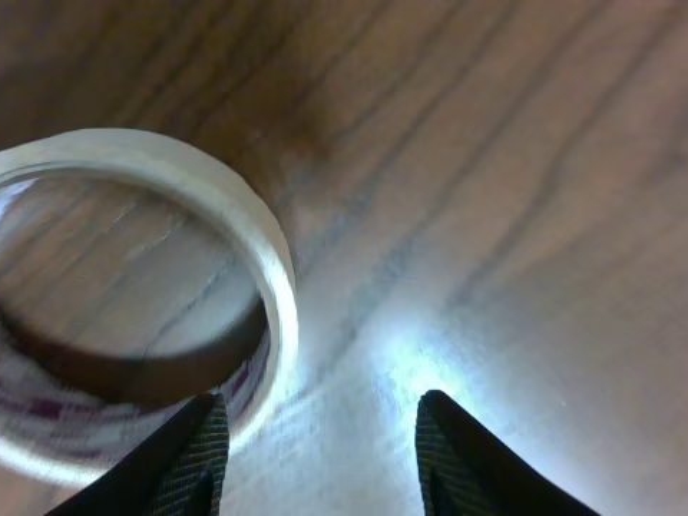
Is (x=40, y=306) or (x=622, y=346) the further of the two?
(x=622, y=346)

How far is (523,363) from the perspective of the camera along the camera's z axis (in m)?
0.15

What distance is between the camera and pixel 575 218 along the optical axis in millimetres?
134

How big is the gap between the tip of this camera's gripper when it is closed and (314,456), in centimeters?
6.6

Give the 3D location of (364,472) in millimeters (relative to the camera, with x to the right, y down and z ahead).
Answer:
(7, 73, 158)

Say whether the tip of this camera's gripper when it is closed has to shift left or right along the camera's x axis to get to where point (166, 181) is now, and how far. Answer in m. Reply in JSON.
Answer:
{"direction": "left", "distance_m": 0.031}

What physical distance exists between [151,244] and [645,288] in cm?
14.6

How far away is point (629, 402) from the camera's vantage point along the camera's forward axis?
0.16 meters

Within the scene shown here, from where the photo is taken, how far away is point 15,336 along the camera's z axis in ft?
0.40

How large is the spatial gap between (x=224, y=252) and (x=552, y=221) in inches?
3.60

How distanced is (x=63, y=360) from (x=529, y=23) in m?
0.15

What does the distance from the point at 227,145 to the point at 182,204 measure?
1.9cm

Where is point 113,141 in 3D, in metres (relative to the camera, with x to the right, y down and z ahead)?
(-0.048, -0.024, 0.094)

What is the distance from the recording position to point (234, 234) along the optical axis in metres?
0.10

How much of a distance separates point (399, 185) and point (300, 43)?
0.04 metres

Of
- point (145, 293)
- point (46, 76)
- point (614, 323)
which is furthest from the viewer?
point (614, 323)

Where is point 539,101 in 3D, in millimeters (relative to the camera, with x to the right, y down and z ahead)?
(50, -40, 120)

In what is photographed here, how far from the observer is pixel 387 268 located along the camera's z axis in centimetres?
13.1

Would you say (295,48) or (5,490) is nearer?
(295,48)

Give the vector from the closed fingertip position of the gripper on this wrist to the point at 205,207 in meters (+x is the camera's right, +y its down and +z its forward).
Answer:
(-0.024, -0.045, 0.002)

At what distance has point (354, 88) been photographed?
0.11 meters

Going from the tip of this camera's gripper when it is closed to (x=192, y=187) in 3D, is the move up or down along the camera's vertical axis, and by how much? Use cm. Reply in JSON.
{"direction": "up", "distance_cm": 4.9}

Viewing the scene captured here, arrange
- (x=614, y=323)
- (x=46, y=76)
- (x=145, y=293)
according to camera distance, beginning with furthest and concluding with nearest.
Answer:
(x=614, y=323)
(x=145, y=293)
(x=46, y=76)

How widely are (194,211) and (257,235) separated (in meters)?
0.03

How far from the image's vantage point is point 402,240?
5.07 inches

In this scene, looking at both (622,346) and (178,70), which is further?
(622,346)

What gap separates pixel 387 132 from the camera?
0.386ft
